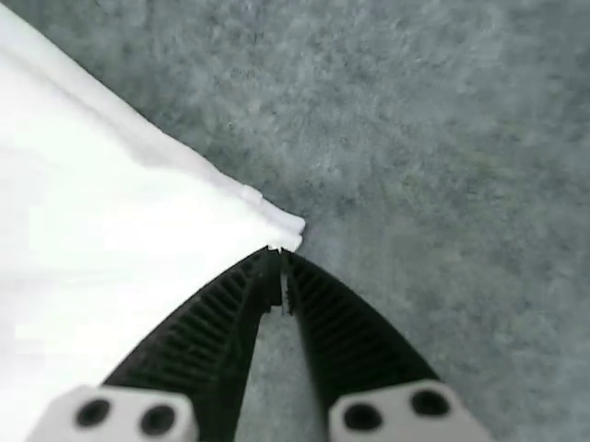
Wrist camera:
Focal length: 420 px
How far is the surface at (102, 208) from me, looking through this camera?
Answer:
From the lens, the surface at (102, 208) is about 14 centimeters away.
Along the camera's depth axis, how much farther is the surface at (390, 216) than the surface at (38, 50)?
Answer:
Compared with the surface at (38, 50), the surface at (390, 216) is farther from the lens by 3 centimeters.
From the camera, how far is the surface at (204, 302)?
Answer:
From where the picture was taken, the surface at (204, 302) is about 11 centimeters away.
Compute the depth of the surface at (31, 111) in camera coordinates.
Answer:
In this image, the depth of the surface at (31, 111) is roughly 13 centimeters.
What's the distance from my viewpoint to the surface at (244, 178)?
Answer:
The surface at (244, 178) has a depth from the camera of 15 centimeters.
